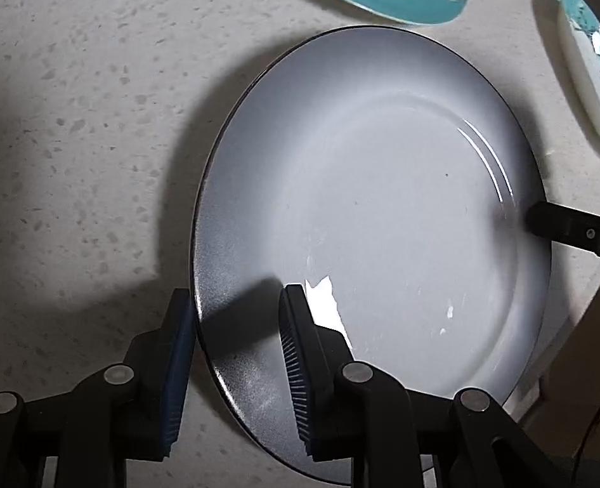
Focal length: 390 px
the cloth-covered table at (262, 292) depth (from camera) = no cloth-covered table in this image
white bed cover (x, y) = no white bed cover in view
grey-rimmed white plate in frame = yep
